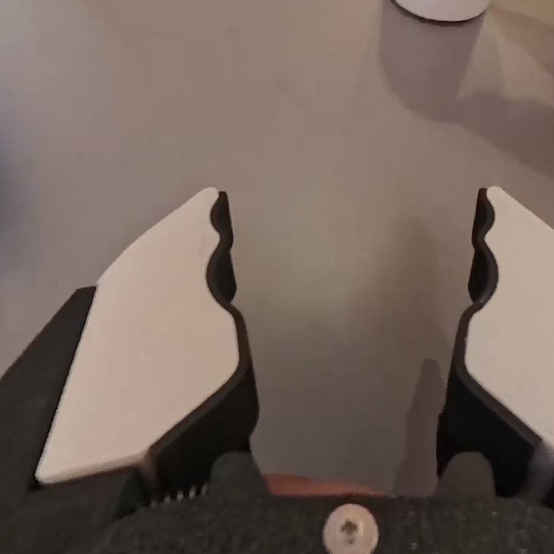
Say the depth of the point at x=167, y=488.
Along the camera's viewing axis, the point at x=167, y=488 is 72 millimetres out.
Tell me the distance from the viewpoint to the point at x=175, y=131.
The camera is separated from the point at x=175, y=131 by 234 millimetres.
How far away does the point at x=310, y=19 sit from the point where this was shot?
Relative to the camera, the point at x=310, y=19 sits at a depth of 263 millimetres.
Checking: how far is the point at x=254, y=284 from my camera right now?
The distance from the camera to the point at x=254, y=284 is 202 millimetres.
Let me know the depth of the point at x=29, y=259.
Looking through the camera, the point at x=29, y=259 is about 212 millimetres away.
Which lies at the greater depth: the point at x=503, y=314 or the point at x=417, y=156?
Of the point at x=503, y=314 and the point at x=417, y=156, the more remote from the camera is the point at x=417, y=156.
